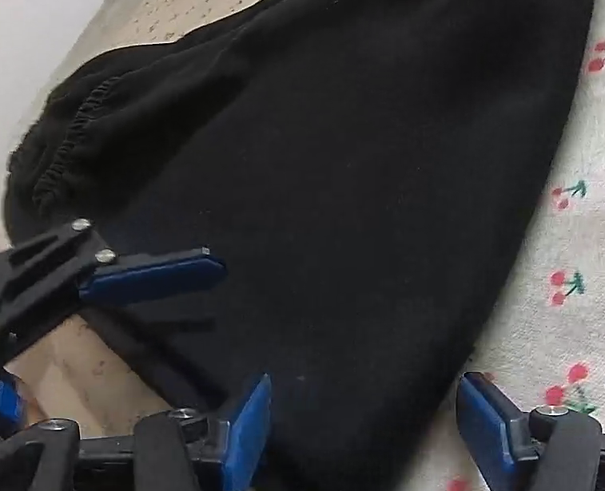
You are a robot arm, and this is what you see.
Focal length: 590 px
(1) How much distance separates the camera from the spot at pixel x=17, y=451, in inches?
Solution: About 3.1 in
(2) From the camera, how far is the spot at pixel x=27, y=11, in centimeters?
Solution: About 129.5 cm
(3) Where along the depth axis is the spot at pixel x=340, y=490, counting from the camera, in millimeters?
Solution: About 174 mm
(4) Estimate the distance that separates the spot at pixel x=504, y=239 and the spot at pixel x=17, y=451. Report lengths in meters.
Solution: About 0.153 m
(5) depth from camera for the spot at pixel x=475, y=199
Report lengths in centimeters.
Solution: About 19.2 cm
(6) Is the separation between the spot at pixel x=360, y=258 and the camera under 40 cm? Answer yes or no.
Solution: Yes
